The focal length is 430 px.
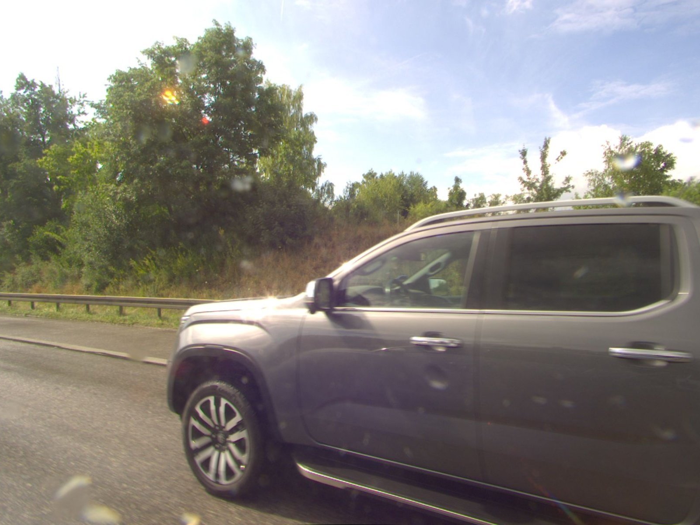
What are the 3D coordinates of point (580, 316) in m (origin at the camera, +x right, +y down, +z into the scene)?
(1.03, 0.23, 1.92)

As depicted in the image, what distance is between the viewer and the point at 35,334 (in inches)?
421

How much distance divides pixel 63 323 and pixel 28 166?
1989 centimetres

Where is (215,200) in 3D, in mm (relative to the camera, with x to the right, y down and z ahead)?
(-7027, -3120, 22379)

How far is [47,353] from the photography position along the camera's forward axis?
8.10m

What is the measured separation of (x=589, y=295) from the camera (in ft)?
6.07

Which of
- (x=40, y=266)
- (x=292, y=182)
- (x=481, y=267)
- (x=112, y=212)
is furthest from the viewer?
(x=40, y=266)

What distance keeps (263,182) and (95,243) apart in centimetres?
866

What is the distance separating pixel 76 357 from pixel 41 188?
26522 mm

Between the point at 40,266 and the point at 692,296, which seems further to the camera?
the point at 40,266

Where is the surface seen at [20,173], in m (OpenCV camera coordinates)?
(-21.67, -5.66, 28.21)

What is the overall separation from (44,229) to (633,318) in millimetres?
31223

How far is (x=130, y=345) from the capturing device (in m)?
8.92

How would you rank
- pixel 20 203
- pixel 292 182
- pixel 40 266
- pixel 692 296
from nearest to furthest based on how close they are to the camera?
1. pixel 692 296
2. pixel 292 182
3. pixel 40 266
4. pixel 20 203

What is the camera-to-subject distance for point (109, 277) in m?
20.2

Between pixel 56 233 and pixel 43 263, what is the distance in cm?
178

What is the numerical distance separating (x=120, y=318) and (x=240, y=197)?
944 centimetres

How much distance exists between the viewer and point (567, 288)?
197 centimetres

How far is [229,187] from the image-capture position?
72.6ft

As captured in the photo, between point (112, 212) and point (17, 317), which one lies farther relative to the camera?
point (112, 212)

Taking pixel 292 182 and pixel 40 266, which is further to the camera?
pixel 40 266

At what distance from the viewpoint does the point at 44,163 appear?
27.3 metres

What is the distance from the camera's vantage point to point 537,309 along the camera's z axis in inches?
81.3
